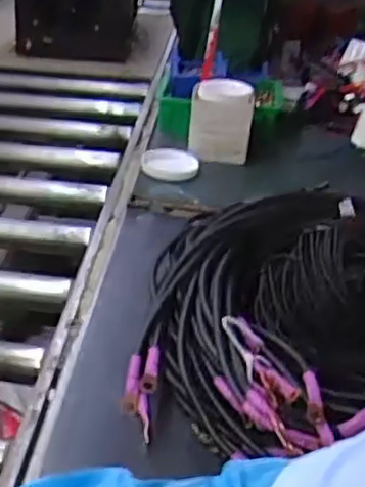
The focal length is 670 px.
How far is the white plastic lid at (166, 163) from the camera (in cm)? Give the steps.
Endpoints: (140, 164), (199, 166)
Real size ≈ 10.3 cm
Size in pixels = √((199 − 140)² + (166 − 164)²) = 59 px
Depth = focal length × real size ÷ size in pixels = 670 × 10.3 ÷ 59 = 117.0 cm
